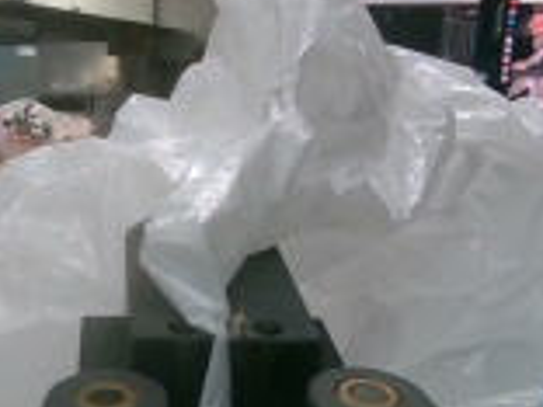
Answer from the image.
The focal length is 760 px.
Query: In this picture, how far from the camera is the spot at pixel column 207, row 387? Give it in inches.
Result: Approximately 3.2 inches.
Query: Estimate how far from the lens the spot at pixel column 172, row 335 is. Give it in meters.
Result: Maybe 0.083 meters.
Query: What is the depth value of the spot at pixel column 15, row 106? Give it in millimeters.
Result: Maybe 1835 millimeters.
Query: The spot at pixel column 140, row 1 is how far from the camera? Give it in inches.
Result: Estimated at 213.6 inches.
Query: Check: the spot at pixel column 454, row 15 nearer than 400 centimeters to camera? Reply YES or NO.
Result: YES
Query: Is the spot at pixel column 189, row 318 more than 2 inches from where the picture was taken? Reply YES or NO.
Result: YES
